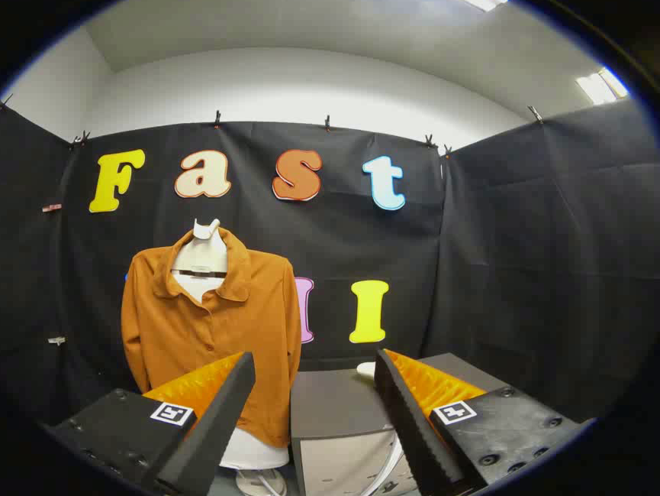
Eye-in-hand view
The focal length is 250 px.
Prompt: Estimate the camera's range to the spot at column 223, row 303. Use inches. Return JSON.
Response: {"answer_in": 19.0}

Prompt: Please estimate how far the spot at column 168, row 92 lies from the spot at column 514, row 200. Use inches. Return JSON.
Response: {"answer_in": 68.8}

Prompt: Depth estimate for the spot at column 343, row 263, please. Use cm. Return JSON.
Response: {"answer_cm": 97.8}

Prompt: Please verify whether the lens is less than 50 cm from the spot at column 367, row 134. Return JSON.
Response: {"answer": false}

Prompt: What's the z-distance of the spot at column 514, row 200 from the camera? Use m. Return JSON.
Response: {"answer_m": 0.785}

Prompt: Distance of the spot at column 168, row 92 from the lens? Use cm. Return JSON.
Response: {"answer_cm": 84.9}

